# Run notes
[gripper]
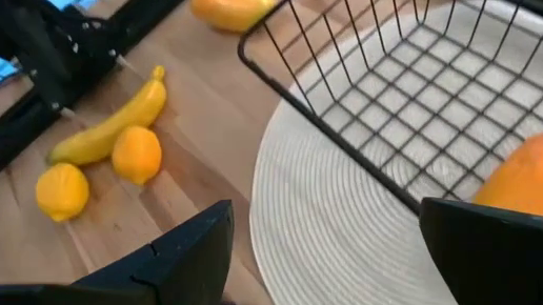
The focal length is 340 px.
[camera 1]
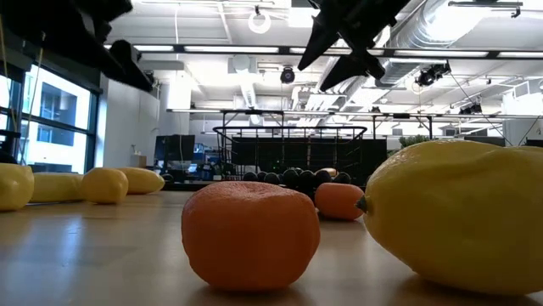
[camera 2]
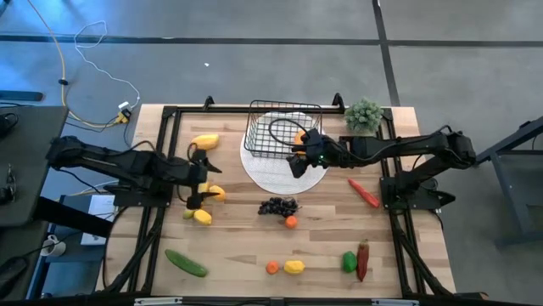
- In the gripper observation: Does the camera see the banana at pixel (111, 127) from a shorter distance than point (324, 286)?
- No
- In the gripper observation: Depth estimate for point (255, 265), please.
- Approx. 12.1 in
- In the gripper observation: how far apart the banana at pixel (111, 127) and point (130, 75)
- Approx. 4.6 in
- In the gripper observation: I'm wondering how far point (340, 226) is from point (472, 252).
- Approx. 8.7 in
